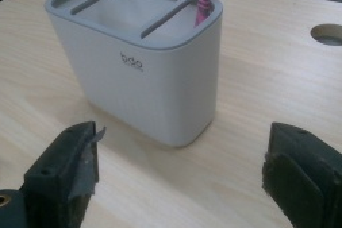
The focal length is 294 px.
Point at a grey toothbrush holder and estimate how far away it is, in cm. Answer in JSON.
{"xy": [139, 54], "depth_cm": 19.9}
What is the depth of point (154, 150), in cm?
27.4
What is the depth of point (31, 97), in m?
0.349
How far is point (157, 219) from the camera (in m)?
0.229
